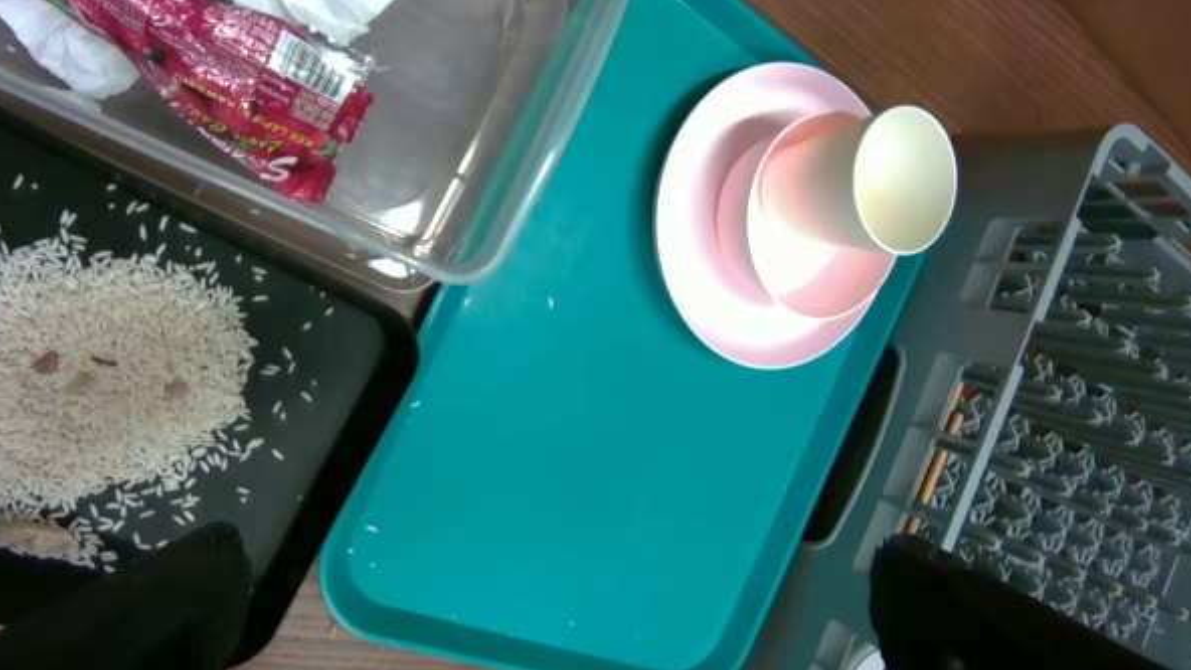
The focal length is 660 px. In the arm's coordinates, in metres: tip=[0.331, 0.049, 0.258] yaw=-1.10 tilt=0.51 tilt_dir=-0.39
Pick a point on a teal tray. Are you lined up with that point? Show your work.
Teal tray: pixel (568, 530)
Going straight down, the gripper lands at: (362, 329)
Gap right in the image ≈ 0.118 m
Gap up in the image ≈ -0.130 m
Image right, in the arm's axes = (cos(yaw), sin(yaw)) = (cos(-1.10), sin(-1.10)) = (0.454, -0.891)
Image up, in the arm's axes = (-sin(yaw), cos(yaw)) = (0.891, 0.454)
Move = gap right * image right + gap up * image up = 0.118 * (0.454, -0.891) + (-0.130) * (0.891, 0.454) = (-0.062, -0.164) m
New position = tip + move = (0.331, 0.049) + (-0.062, -0.164) = (0.269, -0.115) m
Distance to move = sqrt((-0.062)^2 + (-0.164)^2) = 0.175 m
Lined up (within 0.02 m)? 0.175 >= 0.02, so no
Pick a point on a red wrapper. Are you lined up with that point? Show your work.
Red wrapper: pixel (264, 87)
Going straight down, the gripper lands at: (362, 329)
Gap right in the image ≈ -0.040 m
Gap up in the image ≈ 0.108 m
Image right, in the arm's axes = (cos(yaw), sin(yaw)) = (cos(-1.10), sin(-1.10)) = (0.454, -0.891)
Image up, in the arm's axes = (-sin(yaw), cos(yaw)) = (0.891, 0.454)
Move = gap right * image right + gap up * image up = -0.040 * (0.454, -0.891) + 0.108 * (0.891, 0.454) = (0.078, 0.085) m
New position = tip + move = (0.331, 0.049) + (0.078, 0.085) = (0.409, 0.134) m
Distance to move = sqrt(0.078^2 + 0.085^2) = 0.115 m
Lined up (within 0.02 m)? 0.115 >= 0.02, so no
